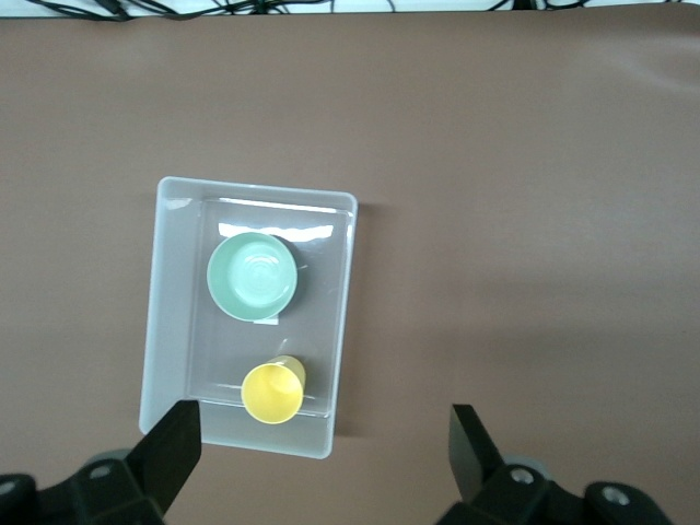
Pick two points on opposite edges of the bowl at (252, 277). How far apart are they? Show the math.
Actual size ≈ 12.4 cm
Edge pixels: (252, 232), (252, 321)
Apparent size = 321 - 232 = 89 px
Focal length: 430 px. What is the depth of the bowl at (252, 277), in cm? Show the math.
Depth = focal length · actual size / apparent size = 430 · 12.4 / 89 = 59.9 cm
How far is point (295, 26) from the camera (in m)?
0.597
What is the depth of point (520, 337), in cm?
59.2
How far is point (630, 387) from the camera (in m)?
0.586
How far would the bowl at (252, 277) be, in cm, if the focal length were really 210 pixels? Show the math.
Depth = focal length · actual size / apparent size = 210 · 12.4 / 89 = 29.3 cm
